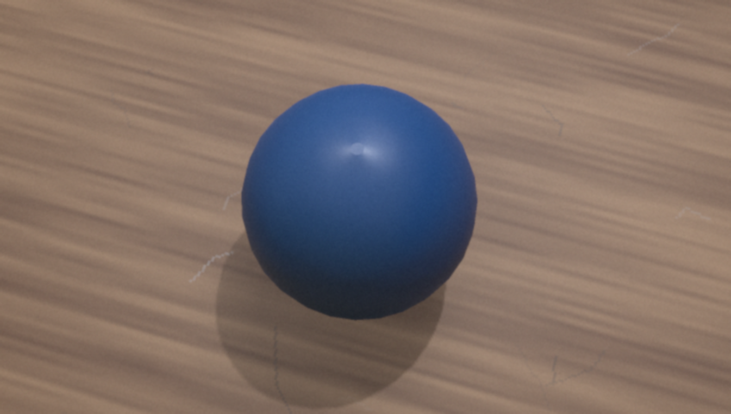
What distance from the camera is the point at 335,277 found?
229 mm

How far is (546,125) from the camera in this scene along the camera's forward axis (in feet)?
0.955

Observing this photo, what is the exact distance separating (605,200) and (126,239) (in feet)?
0.426

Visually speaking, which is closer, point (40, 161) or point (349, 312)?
point (349, 312)

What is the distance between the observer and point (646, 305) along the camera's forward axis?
0.884 ft

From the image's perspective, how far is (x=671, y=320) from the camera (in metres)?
0.268

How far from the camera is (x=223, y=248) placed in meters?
0.277

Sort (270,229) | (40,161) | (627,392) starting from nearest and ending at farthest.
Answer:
(270,229) → (627,392) → (40,161)

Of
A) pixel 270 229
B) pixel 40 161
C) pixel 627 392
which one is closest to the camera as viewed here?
pixel 270 229

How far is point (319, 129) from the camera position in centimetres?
22.9

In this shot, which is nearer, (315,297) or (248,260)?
(315,297)

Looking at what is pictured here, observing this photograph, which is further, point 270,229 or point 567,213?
point 567,213

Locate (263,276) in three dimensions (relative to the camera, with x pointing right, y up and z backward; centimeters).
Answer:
(-2.7, -1.8, -27.4)

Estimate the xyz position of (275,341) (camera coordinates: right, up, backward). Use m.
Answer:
(-0.023, -0.034, -0.267)

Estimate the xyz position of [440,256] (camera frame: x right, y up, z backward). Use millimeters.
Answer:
(17, -11, -233)

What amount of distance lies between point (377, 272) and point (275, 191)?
29 mm

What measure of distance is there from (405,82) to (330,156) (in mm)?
79

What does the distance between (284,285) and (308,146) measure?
0.034m

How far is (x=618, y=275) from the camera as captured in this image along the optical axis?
0.273 metres

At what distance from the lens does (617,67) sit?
11.75 inches

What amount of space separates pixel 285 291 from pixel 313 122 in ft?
0.136

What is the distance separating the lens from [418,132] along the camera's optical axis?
0.758 feet

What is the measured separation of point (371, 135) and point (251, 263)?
6.6 cm
